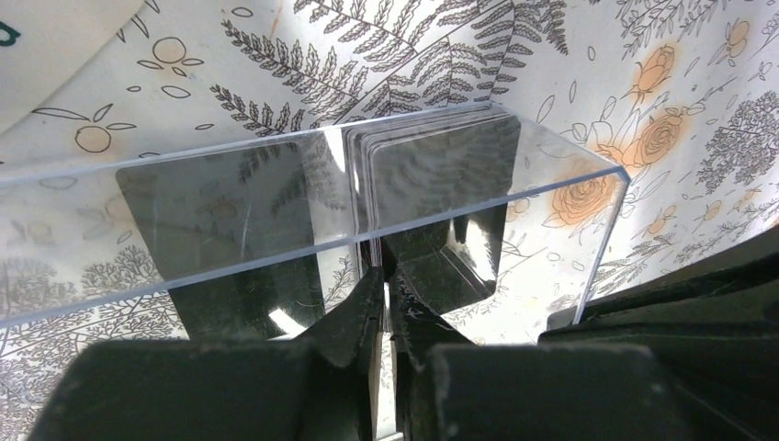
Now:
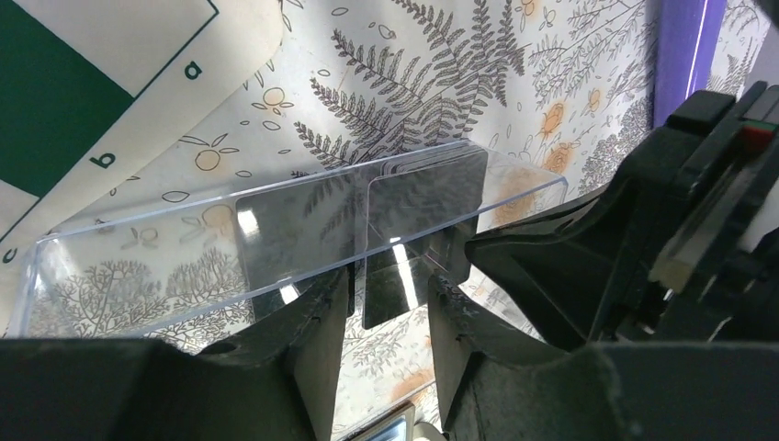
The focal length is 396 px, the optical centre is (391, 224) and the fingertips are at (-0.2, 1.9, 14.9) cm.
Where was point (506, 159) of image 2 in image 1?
[557, 136]
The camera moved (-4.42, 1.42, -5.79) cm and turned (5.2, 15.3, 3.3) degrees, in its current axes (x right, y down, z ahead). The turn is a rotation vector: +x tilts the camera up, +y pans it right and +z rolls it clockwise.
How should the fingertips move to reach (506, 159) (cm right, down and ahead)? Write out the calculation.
Match in image 1: (557, 136)
Lens distortion: small
With the camera's turn undone = (557, 136) rotated by (-5.2, -15.3, -3.3) degrees = (437, 172)
Parallax in x = 437 - 506 = -69 px
Pixels from centre = 437 - 391 = 46 px
Depth = (focal length * move right - pixels from centre * move ahead) / parallax = (396 * (-4.42) - 46 * (-5.79)) / (-69) = (-1750.32 - (-266.34)) / (-69) = -1483.98 / (-69) = 21.5 cm
Right of the camera = (x - centre x) * depth / focal length = (506 - 391) * 21.5 / 396 = 6.2 cm
Down from the camera = (y - centre y) * depth / focal length = (159 - 224) * 21.5 / 396 = -3.5 cm
From the fingertips = (right, down, depth) - fingertips = (6.2, -3.5, 21.5) - (-0.2, 1.9, 14.9) = (6.4, -5.4, 6.6) cm
Is that point where the fingertips would close? no
